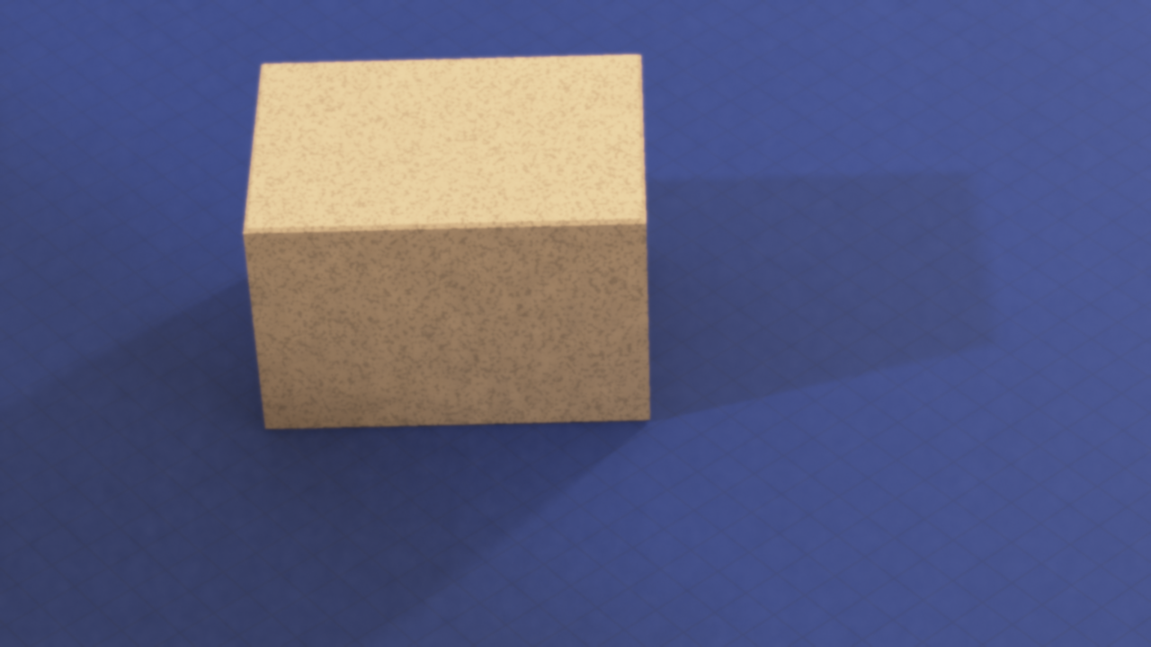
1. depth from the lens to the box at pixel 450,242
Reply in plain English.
Its depth is about 73.9 centimeters.
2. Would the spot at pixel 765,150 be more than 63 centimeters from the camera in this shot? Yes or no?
Yes
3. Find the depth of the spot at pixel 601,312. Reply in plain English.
Estimated at 75.2 centimeters.
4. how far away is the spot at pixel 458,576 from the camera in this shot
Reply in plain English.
About 73.7 centimeters from the camera.
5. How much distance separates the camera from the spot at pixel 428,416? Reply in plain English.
About 77.1 centimeters from the camera.
